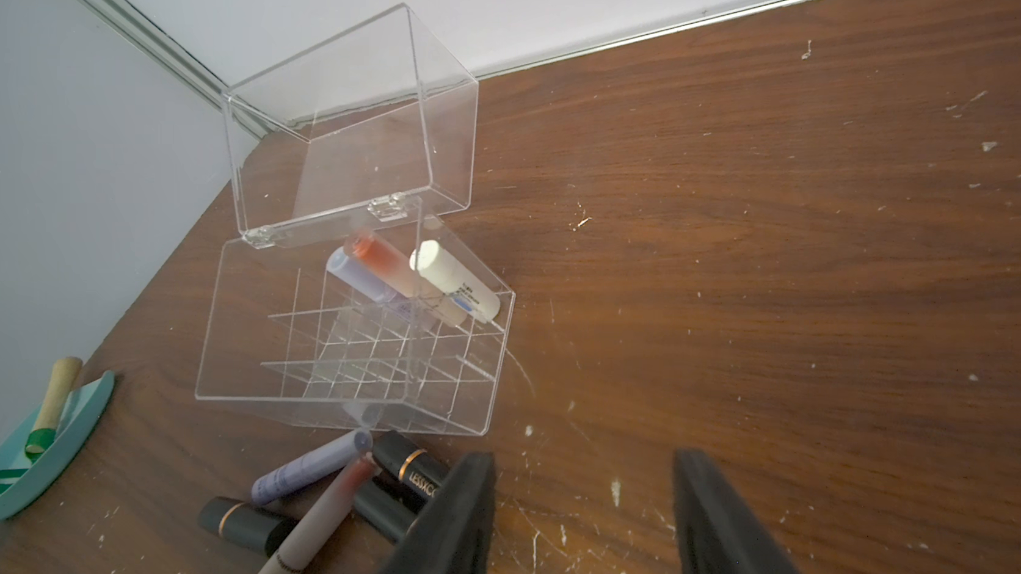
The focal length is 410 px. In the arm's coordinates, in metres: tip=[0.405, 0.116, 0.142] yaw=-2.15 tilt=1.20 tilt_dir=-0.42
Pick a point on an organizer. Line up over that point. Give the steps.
Organizer: at (319, 345)
Going straight down, the gripper lands at: (674, 538)
Error right in the image ~ -0.269 m
Error up in the image ~ 0.131 m
Image right, in the arm's axes = (cos(yaw), sin(yaw)) = (cos(-2.15), sin(-2.15)) = (-0.547, -0.837)
Image up, in the arm's axes = (-sin(yaw), cos(yaw)) = (0.837, -0.547)
Move = error right * image right + error up * image up = -0.269 * (-0.547, -0.837) + 0.131 * (0.837, -0.547) = (0.257, 0.153) m
New position = tip + move = (0.405, 0.116) + (0.257, 0.153) = (0.662, 0.269) m
Distance to move = sqrt(0.257**2 + 0.153**2) = 0.299 m
Already lined up (within 0.02 m)? 0.299 >= 0.02, so no
